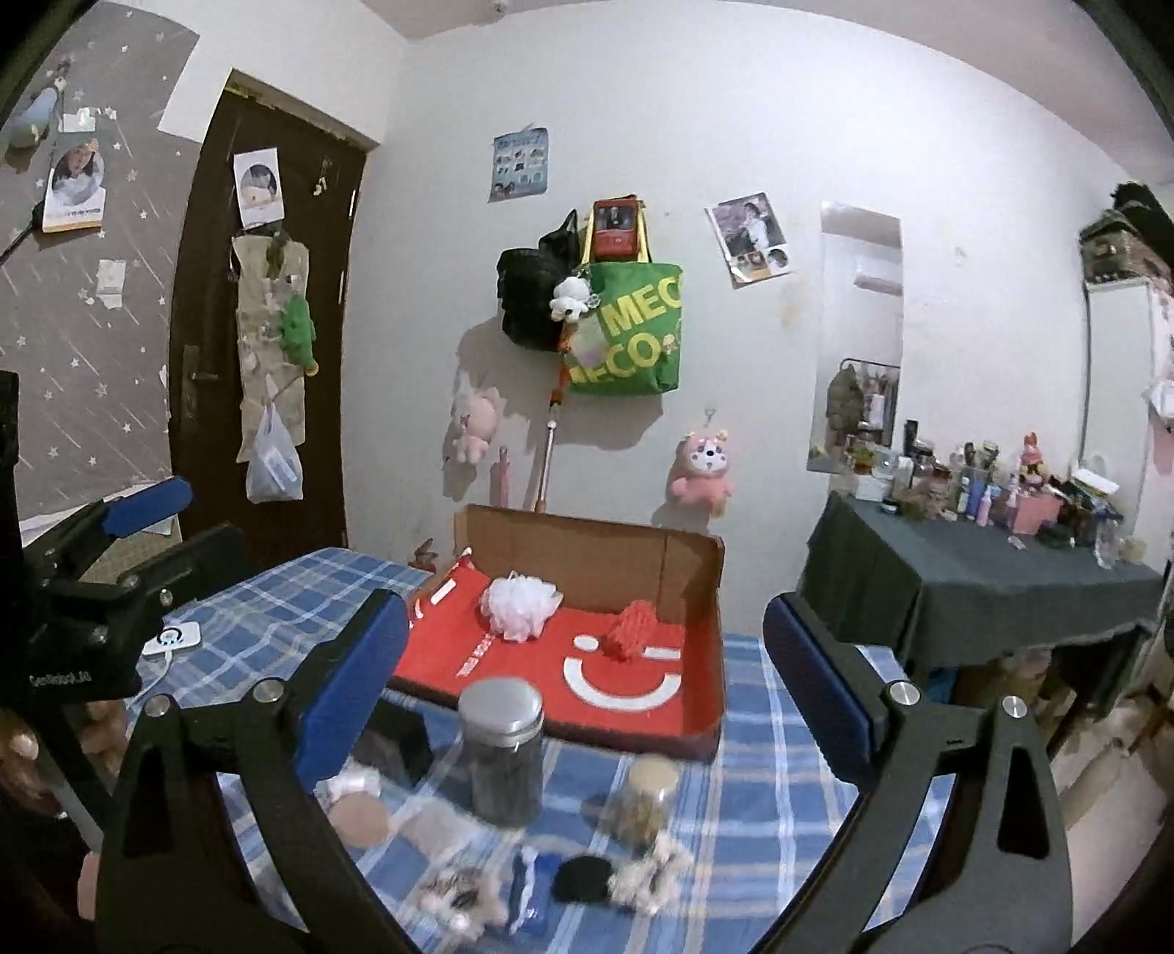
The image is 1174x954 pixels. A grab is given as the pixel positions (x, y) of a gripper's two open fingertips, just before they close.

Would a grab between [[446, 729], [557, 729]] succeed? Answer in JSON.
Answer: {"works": true}

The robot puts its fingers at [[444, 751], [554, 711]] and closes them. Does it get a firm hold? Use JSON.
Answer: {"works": true}

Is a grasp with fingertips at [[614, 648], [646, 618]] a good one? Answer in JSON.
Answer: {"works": false, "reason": "slips"}

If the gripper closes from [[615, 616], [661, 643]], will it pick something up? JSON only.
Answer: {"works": true}

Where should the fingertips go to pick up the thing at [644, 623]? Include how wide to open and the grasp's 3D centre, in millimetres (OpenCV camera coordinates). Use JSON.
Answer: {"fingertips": [[598, 636], [663, 628]], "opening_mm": 85, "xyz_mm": [59, 200, 526]}

